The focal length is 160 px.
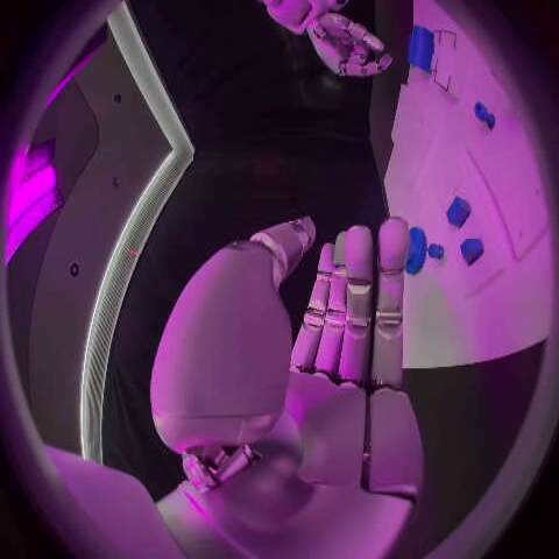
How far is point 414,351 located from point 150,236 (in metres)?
1.555

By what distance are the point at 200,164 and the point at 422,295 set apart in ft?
4.956

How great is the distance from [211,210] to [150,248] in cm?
61.3

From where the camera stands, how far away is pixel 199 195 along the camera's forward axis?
0.951m

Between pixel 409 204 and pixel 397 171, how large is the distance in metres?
0.090

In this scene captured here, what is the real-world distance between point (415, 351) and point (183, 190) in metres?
1.475

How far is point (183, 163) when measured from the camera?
45.39 inches

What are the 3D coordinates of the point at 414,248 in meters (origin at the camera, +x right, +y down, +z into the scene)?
(0.204, -0.037, 0.188)

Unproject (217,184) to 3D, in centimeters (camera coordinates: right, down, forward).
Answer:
(-42.5, -50.1, 92.5)

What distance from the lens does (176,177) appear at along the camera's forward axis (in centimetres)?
112.8

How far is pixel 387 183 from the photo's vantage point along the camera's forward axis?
327mm

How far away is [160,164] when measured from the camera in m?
1.015

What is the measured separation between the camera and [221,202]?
850 mm

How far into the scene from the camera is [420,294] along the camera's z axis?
17.4cm

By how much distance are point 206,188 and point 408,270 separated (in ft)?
3.765

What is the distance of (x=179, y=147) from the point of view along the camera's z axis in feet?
3.608

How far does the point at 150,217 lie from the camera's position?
100.5 centimetres

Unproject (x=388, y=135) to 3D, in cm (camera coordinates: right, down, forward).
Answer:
(27.3, -29.2, 28.2)
